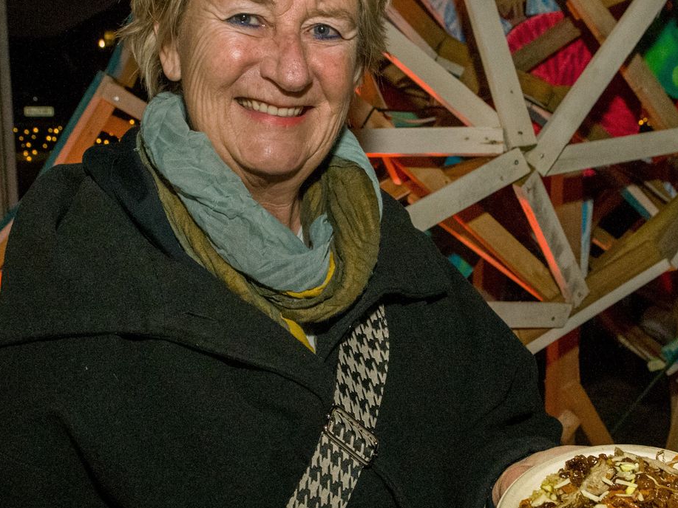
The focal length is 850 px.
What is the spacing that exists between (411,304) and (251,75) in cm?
61

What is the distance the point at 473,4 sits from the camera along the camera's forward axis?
10.7 ft

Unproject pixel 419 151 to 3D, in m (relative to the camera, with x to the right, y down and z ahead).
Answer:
(0.30, -0.38, 3.20)

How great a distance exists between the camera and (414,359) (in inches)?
71.7

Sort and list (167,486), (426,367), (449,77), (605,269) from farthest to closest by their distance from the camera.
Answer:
(605,269), (449,77), (426,367), (167,486)

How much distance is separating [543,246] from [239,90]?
6.98ft

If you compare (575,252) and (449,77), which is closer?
(449,77)

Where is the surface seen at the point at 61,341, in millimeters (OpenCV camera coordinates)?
(-467, 148, 1423)

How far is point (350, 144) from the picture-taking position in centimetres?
204

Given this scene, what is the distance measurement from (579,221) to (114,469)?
3305 millimetres

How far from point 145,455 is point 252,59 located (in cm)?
79

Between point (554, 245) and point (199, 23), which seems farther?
point (554, 245)

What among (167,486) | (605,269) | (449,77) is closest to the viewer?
(167,486)

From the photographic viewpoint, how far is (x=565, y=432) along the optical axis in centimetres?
419

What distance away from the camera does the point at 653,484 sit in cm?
165

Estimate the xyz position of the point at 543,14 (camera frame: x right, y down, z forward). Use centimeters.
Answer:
(102, -120, 434)

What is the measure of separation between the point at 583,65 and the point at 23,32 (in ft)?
17.8

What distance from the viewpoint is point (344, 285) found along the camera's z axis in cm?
172

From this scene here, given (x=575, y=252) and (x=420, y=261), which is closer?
(x=420, y=261)

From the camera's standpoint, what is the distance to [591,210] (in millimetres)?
4615

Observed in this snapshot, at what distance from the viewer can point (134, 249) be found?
4.93ft

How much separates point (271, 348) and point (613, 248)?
3091 mm

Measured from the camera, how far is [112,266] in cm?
148
